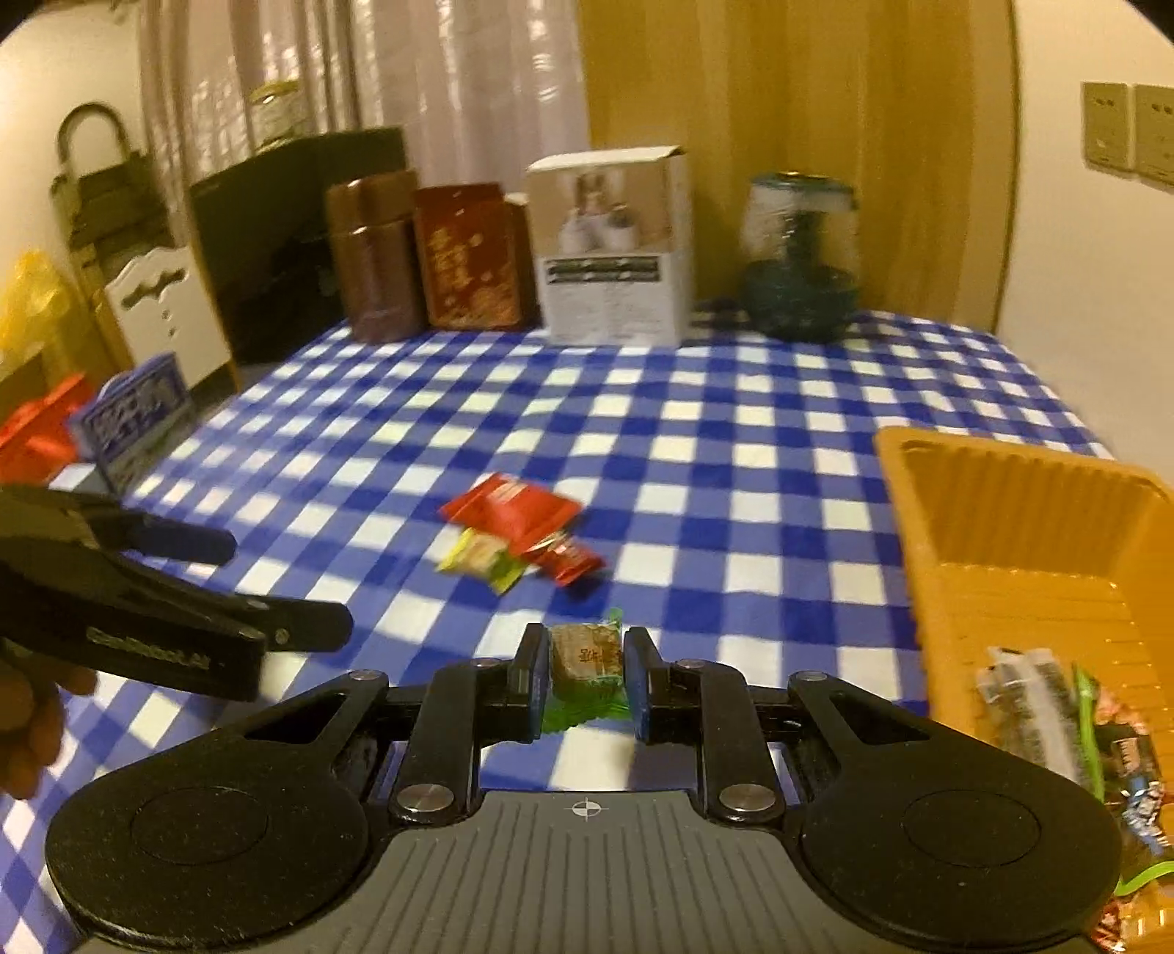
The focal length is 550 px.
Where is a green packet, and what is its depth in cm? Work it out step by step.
Location: (585, 650)
Edges: (577, 623), (586, 721)
Size in the image = √((586 - 577)² + (721 - 623)²) = 98 px
Real size ≈ 2.4 cm
Distance = focal length · real size / size in the image = 550 · 2.4 / 98 = 13.5 cm
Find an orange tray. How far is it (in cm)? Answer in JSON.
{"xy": [1029, 548], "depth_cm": 22.9}
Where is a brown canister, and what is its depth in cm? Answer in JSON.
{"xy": [368, 213], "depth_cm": 50.3}
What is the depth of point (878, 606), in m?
0.237
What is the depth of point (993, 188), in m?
0.418
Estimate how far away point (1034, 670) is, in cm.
16.3
